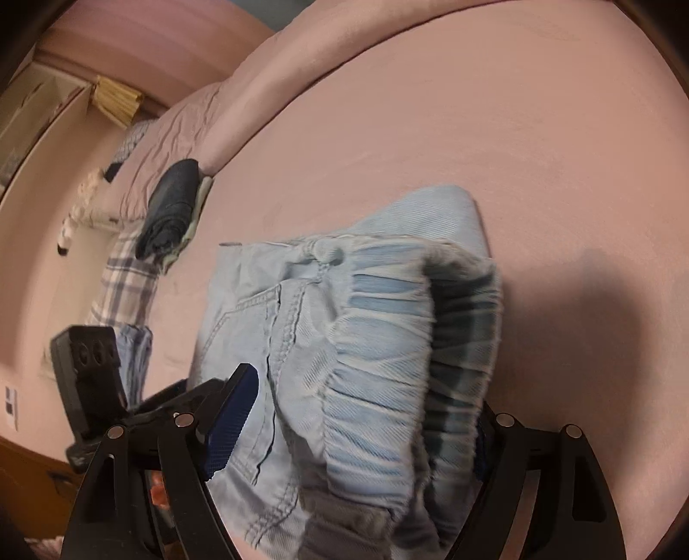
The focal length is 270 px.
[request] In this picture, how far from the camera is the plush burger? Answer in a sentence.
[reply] I don't see the plush burger anywhere in the frame.
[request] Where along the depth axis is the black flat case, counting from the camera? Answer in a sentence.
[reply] I can't find the black flat case in this picture.
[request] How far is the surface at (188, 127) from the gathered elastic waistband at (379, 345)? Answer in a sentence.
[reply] My estimate is 118.7 cm.
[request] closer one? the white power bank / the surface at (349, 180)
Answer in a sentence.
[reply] The camera can't see the white power bank from here.
